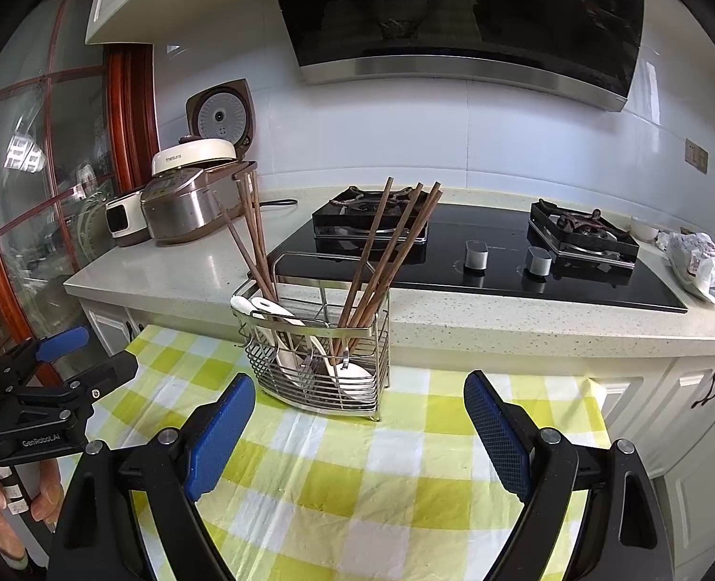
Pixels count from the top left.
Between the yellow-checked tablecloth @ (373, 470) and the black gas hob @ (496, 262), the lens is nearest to the yellow-checked tablecloth.
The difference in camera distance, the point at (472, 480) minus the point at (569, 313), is -0.07 metres.
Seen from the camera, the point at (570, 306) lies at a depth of 0.32 metres.
